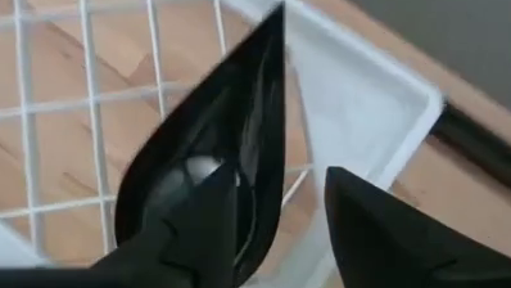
**Question:** can u tell if the black teardrop plate at (222,129) is left or right of gripper
**Answer:** Left.

**Question:** How far away from the viewer does the black teardrop plate at (222,129) sit?
**Answer:** 127 mm.

